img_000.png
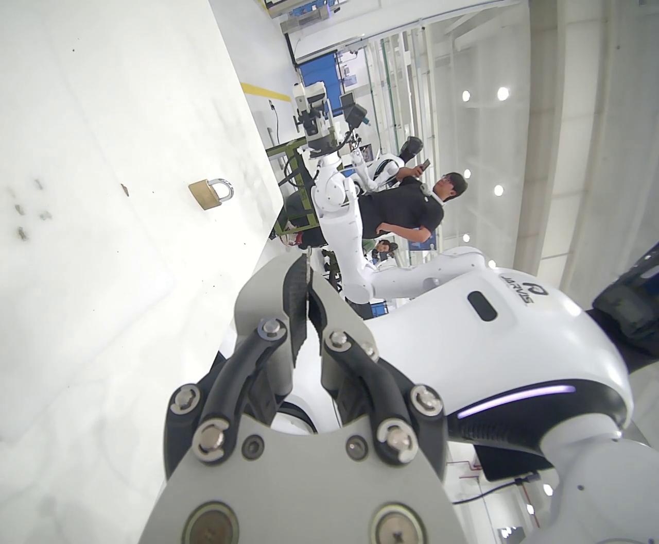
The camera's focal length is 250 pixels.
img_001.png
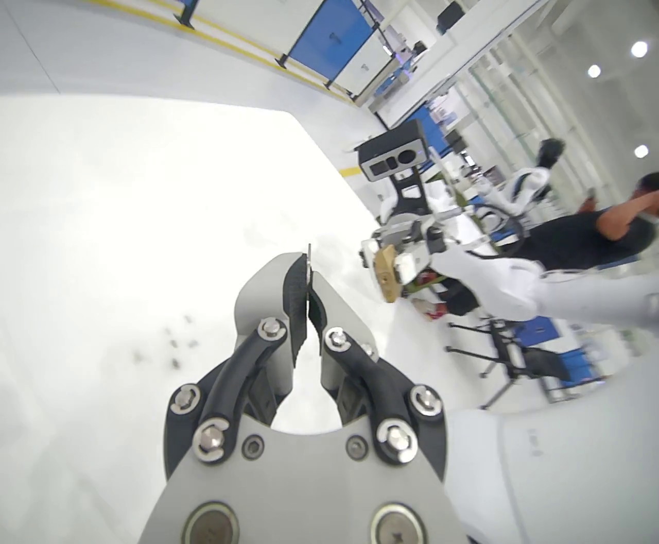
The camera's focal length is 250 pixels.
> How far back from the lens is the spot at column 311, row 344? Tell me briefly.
Close to 0.36 m.
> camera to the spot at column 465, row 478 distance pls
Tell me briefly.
Somewhere near 0.30 m.
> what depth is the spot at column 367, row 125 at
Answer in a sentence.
I'd estimate 4.52 m.
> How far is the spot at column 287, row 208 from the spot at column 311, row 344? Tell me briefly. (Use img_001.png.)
About 0.26 m.
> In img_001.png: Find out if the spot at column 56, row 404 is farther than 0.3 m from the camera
No.
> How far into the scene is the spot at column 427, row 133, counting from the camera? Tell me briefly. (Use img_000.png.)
Depth: 4.93 m.
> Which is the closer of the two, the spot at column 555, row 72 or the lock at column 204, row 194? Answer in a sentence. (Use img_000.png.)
The lock at column 204, row 194 is nearer.
